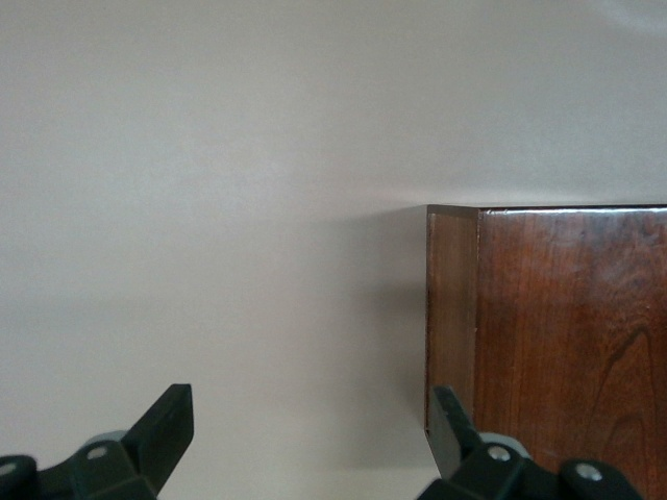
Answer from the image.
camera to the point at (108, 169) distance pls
570 mm.
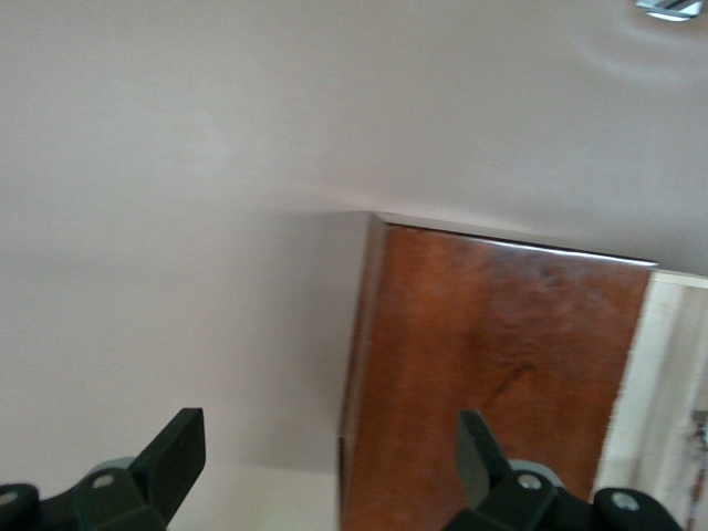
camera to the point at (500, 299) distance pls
399 mm.
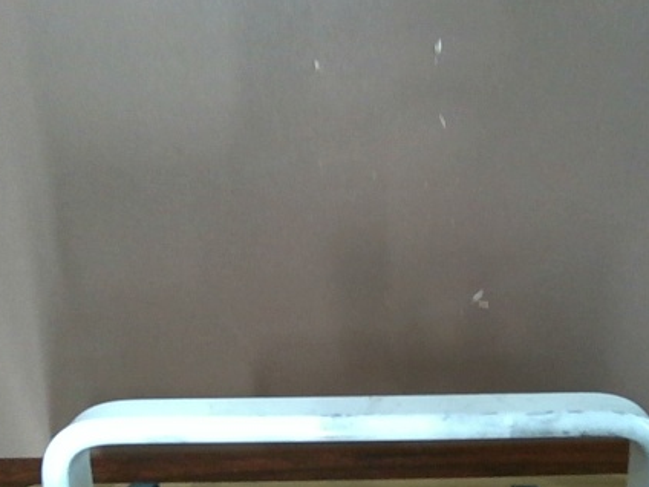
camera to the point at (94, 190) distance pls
300 mm.
